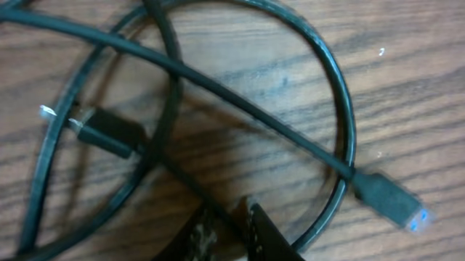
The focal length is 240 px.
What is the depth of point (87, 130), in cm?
8.1
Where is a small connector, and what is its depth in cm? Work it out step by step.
Location: (396, 204)
Edge pixels: (382, 215), (401, 186)
Size in the image = √((401 - 382)² + (215 - 186)²) = 35 px
Physical size ≈ 1.3 cm
Depth = focal length · physical size / size in the image = 240 · 1.3 / 35 = 8.9 cm
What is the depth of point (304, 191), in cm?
10.1
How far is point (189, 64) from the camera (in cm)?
9.7
